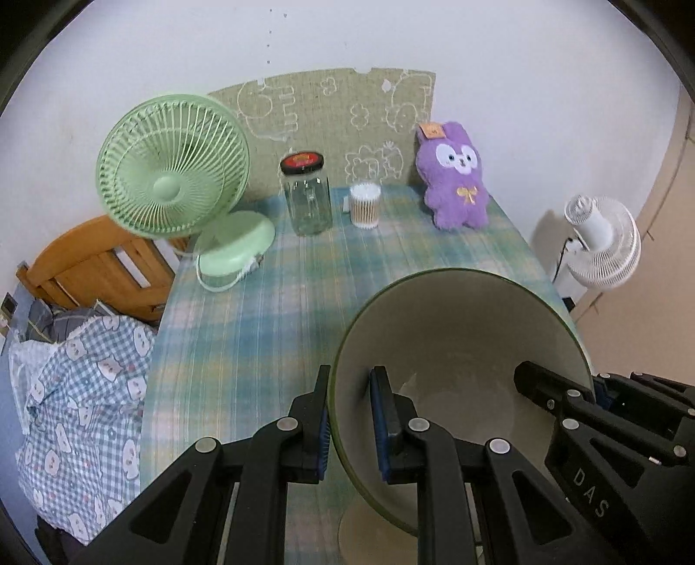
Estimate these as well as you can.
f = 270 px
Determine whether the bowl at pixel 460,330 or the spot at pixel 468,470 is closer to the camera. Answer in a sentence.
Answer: In the comparison between the bowl at pixel 460,330 and the spot at pixel 468,470, the closer to the camera is the spot at pixel 468,470.
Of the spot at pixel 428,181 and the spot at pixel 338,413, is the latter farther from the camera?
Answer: no
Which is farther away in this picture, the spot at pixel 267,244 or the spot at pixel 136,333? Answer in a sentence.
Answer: In terms of distance to the camera, between the spot at pixel 267,244 and the spot at pixel 136,333 the larger belongs to the spot at pixel 136,333.
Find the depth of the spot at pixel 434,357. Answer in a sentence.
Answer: The image puts the spot at pixel 434,357 at a depth of 148 millimeters.
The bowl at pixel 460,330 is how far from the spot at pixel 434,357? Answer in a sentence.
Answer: The estimated distance from the bowl at pixel 460,330 to the spot at pixel 434,357 is 22 millimeters.
